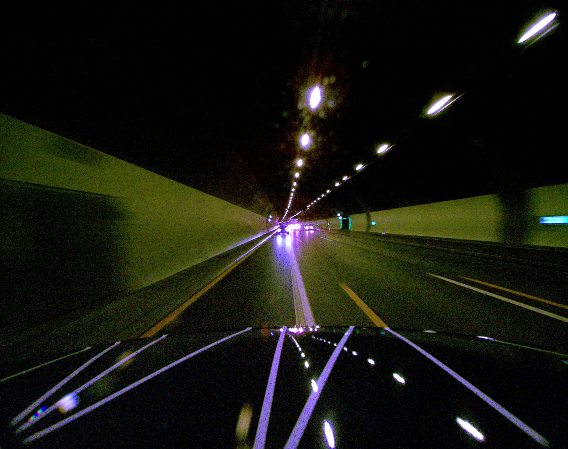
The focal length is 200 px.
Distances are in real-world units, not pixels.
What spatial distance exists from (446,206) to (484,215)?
310 cm

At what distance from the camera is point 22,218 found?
2.86m

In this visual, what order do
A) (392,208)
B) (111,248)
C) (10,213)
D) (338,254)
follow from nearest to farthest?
(10,213)
(111,248)
(338,254)
(392,208)

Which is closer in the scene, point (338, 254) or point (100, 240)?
point (100, 240)

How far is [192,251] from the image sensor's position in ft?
25.4

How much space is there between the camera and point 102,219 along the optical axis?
4.11 meters

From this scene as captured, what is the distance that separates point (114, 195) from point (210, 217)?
221 inches

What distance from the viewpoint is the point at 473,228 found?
13.9m

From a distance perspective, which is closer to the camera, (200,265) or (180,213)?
(180,213)

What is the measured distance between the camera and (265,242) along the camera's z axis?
62.4 feet

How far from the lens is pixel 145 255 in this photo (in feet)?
17.1

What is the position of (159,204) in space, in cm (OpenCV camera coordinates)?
(-373, -65, 592)

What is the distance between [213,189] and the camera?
9625 mm

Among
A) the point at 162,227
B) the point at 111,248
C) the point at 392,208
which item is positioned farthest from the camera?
the point at 392,208

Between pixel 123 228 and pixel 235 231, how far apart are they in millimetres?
10172

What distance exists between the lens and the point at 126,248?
469cm

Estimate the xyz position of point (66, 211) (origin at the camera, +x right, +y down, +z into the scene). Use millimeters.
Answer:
(-3749, -254, 3424)

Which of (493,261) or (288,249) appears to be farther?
(288,249)

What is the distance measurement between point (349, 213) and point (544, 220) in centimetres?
2985

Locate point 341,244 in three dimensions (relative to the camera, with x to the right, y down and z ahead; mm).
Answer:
(3857, 1245, 13603)

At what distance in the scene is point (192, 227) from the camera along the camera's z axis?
8.08 metres

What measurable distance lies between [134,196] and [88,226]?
4.38ft

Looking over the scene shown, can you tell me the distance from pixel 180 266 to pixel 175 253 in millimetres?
462
